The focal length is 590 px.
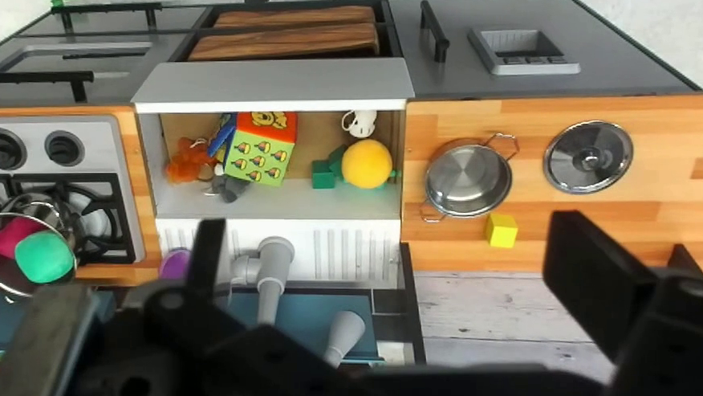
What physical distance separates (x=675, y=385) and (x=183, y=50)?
97.4 cm

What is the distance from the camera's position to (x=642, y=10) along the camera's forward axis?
1242 mm

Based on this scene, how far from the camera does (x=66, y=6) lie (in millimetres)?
1215

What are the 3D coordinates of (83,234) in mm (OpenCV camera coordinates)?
(-369, 51, 785)

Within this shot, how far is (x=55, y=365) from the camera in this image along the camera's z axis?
0.285ft

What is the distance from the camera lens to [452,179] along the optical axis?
2.476 feet

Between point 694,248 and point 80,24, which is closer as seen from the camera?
point 694,248

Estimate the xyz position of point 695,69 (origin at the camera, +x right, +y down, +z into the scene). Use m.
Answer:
(0.729, -0.276, 1.324)

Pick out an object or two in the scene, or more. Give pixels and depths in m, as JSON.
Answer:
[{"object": "stove", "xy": [104, 137], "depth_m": 0.714}, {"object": "wooden countertop", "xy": [683, 137], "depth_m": 0.743}, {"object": "sink", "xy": [329, 310], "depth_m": 0.794}]

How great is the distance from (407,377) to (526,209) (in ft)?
2.39

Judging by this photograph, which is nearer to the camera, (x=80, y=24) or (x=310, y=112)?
(x=310, y=112)

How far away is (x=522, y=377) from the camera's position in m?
0.09

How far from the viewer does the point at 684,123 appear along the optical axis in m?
0.73

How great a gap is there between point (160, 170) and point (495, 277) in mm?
488

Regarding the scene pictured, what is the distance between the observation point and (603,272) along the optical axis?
0.13m

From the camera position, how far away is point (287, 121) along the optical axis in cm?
77.1

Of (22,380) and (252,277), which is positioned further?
(252,277)

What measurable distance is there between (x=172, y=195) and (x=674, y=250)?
2.258ft
